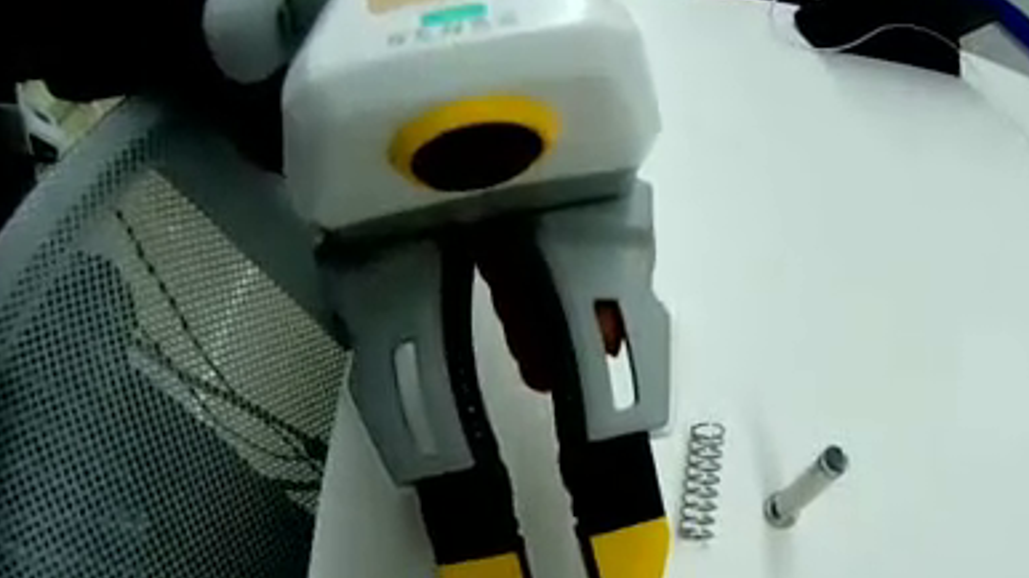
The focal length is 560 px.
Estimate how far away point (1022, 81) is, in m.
0.556
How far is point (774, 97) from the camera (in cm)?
41.9
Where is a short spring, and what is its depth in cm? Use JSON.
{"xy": [707, 438], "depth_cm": 24.0}
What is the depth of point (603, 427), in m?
0.132
